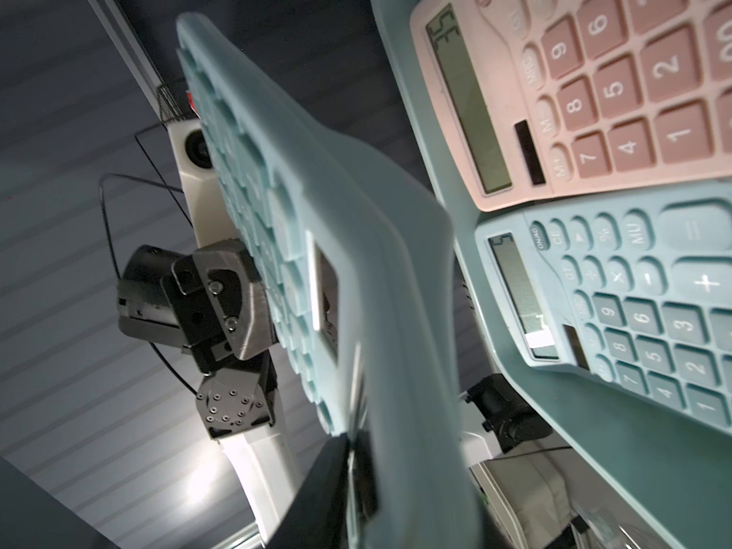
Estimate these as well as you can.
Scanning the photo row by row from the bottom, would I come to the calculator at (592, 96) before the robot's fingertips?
No.
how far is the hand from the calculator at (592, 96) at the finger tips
149 millimetres from the fingertips.
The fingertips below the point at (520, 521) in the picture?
No.
